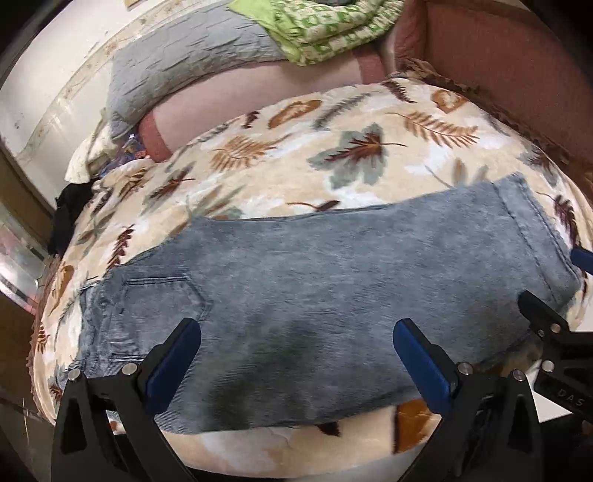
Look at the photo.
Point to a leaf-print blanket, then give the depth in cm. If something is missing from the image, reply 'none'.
(334, 148), 33 cm
